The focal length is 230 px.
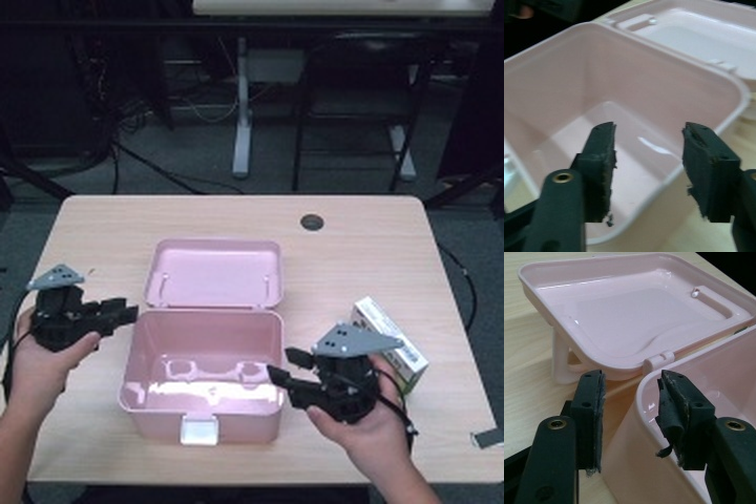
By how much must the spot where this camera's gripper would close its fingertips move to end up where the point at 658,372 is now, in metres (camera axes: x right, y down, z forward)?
(0.015, -0.011, 0.010)

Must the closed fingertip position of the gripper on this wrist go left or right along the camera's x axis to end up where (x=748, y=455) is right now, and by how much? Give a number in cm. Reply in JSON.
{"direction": "right", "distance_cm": 2.9}

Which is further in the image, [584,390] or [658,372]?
[658,372]

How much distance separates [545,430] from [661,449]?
2.23 inches

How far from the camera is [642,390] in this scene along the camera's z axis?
0.112 meters

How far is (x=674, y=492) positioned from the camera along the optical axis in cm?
12.4

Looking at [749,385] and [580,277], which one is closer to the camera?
[580,277]

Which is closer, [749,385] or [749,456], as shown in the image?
[749,456]

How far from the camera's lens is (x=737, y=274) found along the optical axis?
72.5 centimetres

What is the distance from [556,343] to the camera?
0.192m

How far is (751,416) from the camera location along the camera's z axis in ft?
0.999

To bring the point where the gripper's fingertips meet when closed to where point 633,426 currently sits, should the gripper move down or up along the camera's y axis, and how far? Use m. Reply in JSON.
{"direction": "down", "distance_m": 0.020}

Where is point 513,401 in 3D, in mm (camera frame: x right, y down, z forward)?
(-122, 25, 231)

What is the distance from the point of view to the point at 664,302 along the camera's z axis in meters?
0.265

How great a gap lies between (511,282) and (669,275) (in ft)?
0.789

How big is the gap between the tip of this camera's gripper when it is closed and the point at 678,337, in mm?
102

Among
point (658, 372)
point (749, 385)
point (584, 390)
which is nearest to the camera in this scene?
point (584, 390)

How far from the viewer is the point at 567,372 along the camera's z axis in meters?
0.232

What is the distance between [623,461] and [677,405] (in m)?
0.101

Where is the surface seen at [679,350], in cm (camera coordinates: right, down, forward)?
(3.7, -2.1, 17.2)

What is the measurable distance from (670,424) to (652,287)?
0.246 meters

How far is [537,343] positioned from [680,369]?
20.4 cm

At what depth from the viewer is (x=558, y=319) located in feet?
0.525

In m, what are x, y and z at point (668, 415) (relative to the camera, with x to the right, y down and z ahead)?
(0.014, 0.013, 0.084)

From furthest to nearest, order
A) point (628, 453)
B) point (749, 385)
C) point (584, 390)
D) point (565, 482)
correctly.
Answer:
1. point (749, 385)
2. point (628, 453)
3. point (584, 390)
4. point (565, 482)

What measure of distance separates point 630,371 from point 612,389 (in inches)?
5.33

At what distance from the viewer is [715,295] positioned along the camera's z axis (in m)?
0.278
